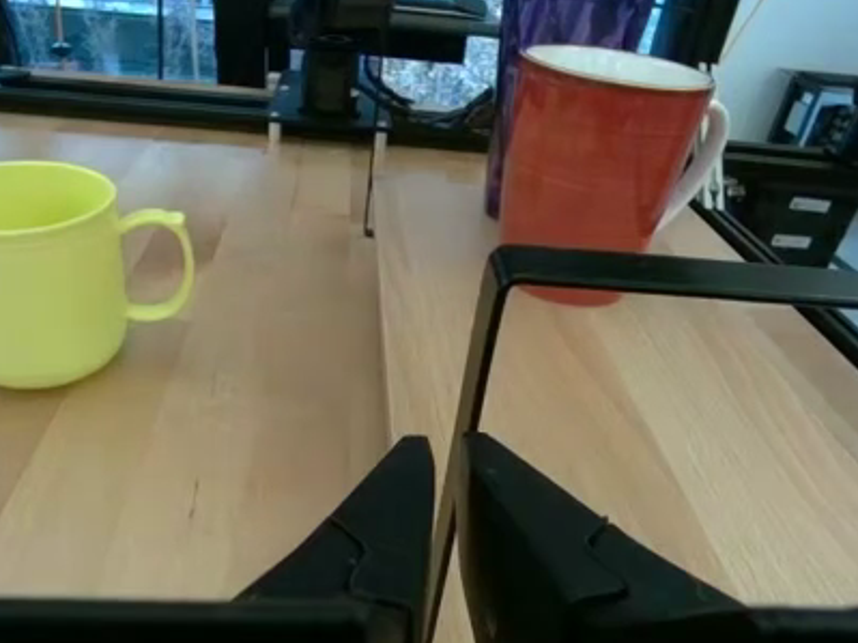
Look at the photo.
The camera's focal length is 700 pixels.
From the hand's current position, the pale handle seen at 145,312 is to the left.
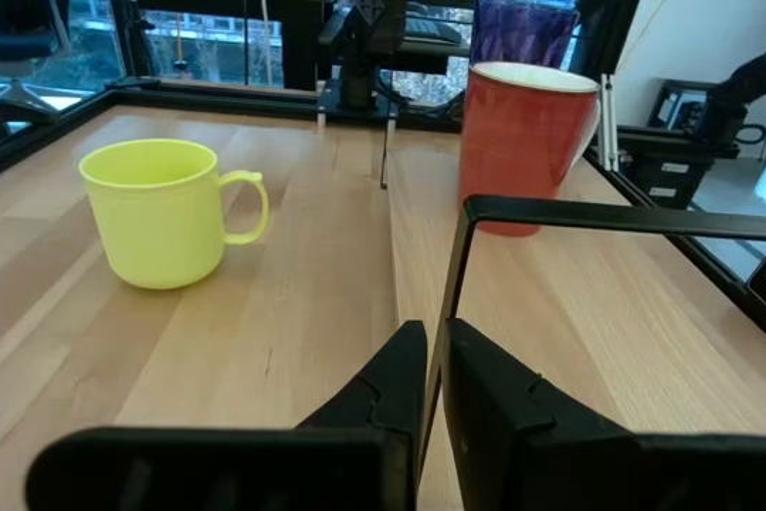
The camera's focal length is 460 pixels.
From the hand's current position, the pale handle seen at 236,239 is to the left.
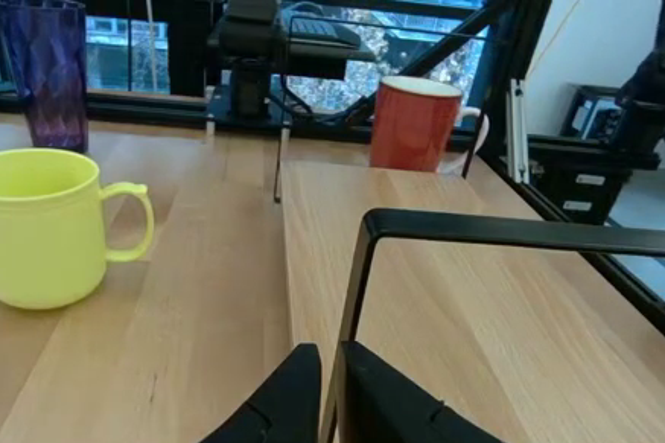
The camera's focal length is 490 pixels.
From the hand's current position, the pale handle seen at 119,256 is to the left.
